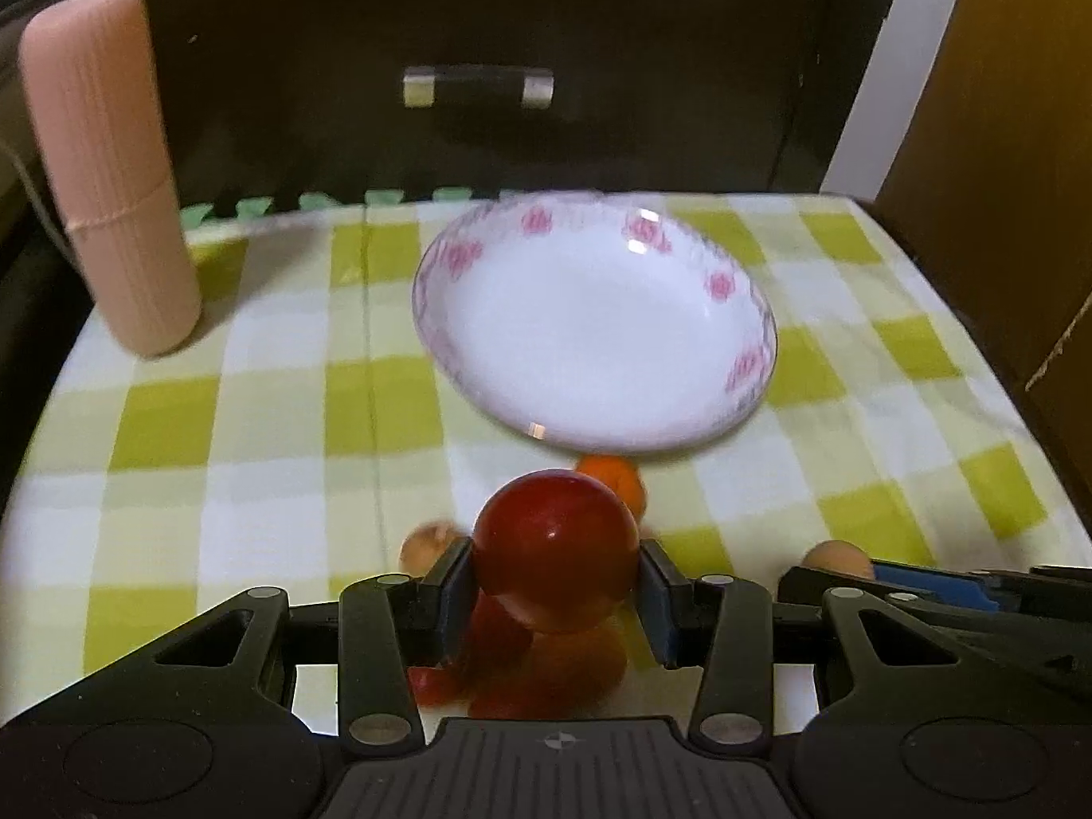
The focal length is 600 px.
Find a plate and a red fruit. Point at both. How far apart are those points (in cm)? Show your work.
Plate: at (589, 321), depth: about 31.1 cm
Red fruit: at (553, 540), depth: about 12.4 cm
Gap across the image: about 7.8 cm
Depth gap = 31.1 - 12.4 = 18.7 cm
Total distance = sqrt(gap across the image^2 + depth gap^2) = sqrt(7.8^2 + 18.7^2) = 20.3 cm
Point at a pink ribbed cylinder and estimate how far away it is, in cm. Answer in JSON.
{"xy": [98, 102], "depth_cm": 15.2}
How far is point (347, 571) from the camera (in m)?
0.216
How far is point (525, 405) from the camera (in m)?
0.265
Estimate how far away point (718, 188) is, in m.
0.410
